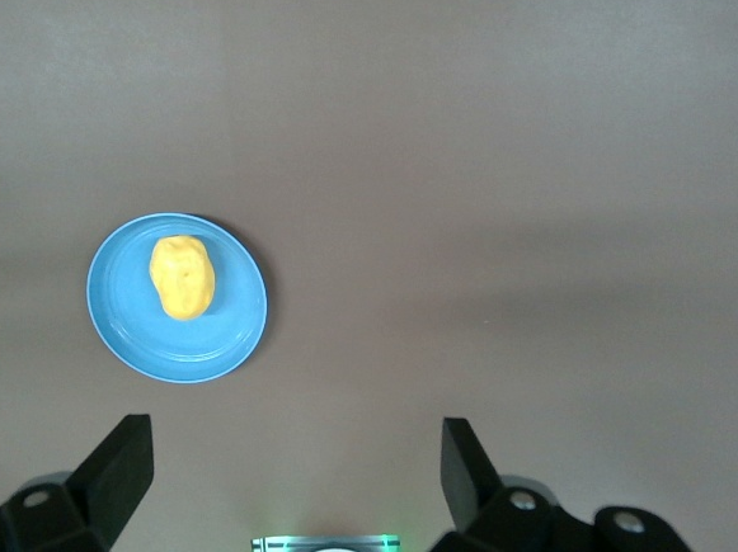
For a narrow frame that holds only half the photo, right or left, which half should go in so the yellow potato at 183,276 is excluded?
right
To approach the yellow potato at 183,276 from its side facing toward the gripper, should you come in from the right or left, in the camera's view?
right
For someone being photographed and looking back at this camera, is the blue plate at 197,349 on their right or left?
right
